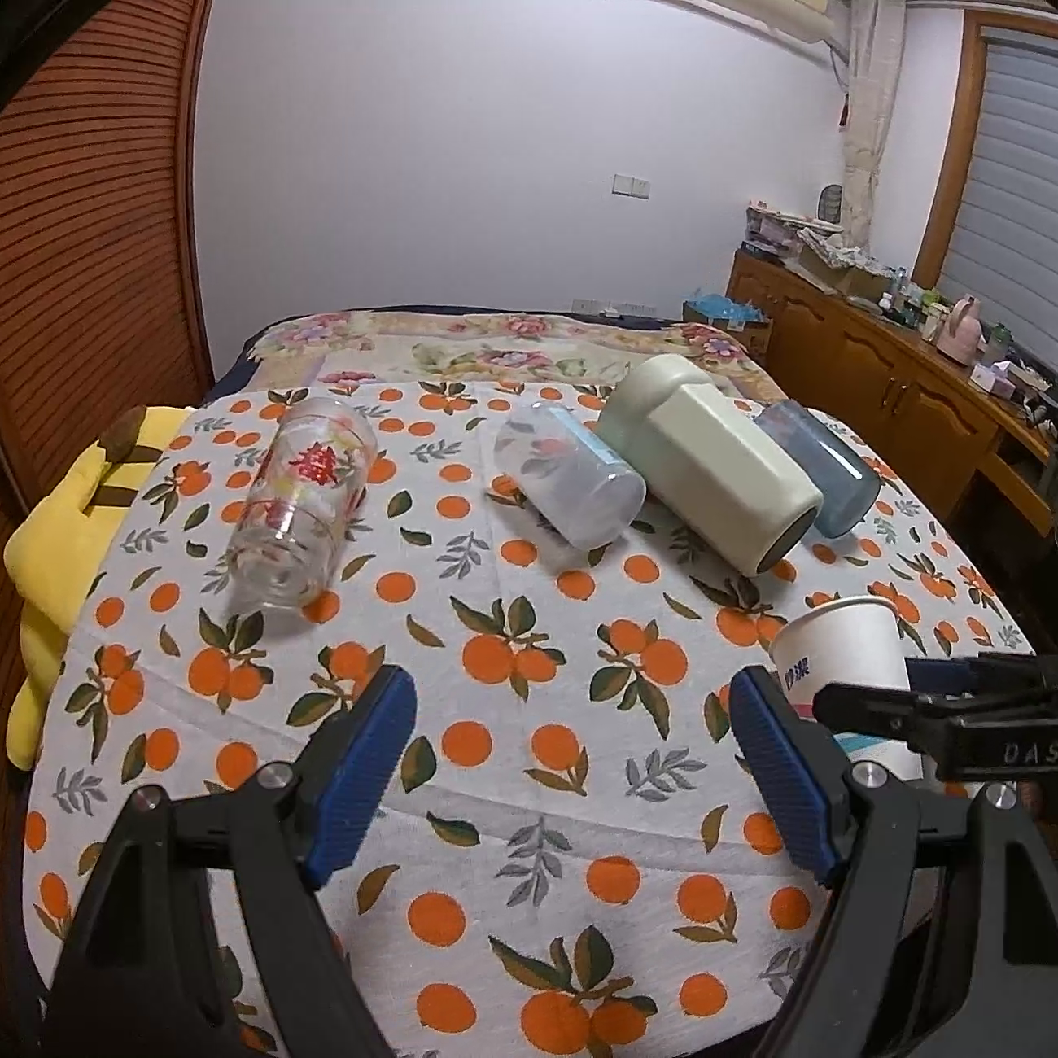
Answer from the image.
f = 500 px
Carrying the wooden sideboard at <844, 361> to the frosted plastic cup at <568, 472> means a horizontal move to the left in the frame.
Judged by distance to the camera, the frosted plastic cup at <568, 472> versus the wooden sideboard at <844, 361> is closer.
